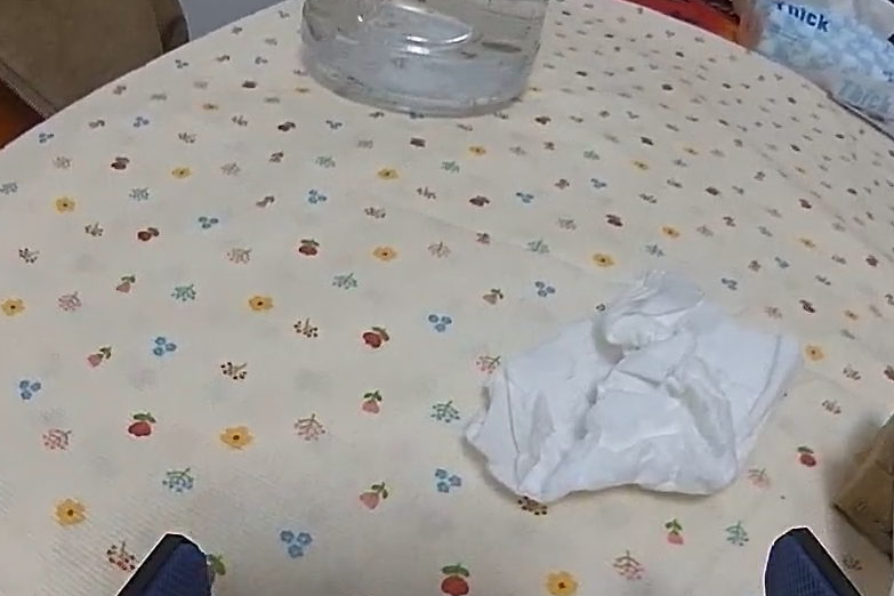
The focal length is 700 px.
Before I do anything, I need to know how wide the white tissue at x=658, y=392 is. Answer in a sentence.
My estimate is 6.8cm.
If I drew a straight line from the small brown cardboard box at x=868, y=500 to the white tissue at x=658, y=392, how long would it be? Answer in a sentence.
That's roughly 7.8cm.
